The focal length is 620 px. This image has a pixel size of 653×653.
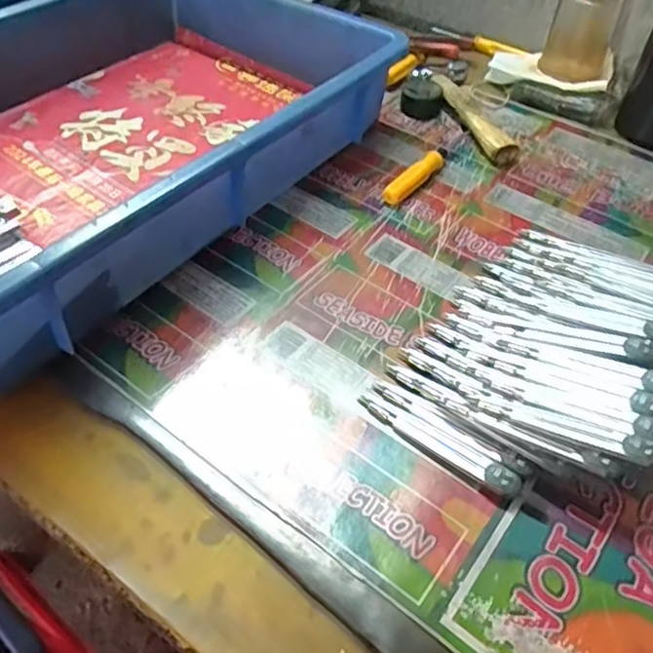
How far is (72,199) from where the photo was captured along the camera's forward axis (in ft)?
1.516

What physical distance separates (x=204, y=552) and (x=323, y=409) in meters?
0.100

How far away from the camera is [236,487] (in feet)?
1.024

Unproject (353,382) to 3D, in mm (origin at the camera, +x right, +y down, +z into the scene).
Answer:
(16, 33, 364)

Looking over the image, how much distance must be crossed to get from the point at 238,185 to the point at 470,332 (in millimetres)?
180

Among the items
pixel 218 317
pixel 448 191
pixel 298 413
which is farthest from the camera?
pixel 448 191

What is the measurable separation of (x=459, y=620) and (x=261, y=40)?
539 millimetres

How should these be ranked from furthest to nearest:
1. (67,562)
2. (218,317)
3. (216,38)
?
(67,562)
(216,38)
(218,317)

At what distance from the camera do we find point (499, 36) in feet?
2.147

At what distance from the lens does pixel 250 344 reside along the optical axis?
14.97 inches

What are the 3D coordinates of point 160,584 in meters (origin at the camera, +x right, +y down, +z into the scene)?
(-0.077, 0.119, 0.285)

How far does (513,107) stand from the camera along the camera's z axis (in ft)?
1.948

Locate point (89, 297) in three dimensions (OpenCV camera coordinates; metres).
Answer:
(-0.136, -0.016, 0.352)

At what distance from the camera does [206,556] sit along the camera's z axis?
0.293 metres

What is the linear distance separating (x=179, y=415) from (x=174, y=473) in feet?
0.112

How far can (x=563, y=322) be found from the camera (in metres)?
0.370

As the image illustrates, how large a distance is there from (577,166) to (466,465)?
0.323 meters

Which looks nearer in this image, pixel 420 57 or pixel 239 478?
pixel 239 478

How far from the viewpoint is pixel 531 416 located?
1.064 ft

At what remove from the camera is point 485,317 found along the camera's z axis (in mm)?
389

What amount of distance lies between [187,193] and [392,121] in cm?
26.4

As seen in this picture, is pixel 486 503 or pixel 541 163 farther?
pixel 541 163

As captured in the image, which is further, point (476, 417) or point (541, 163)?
point (541, 163)
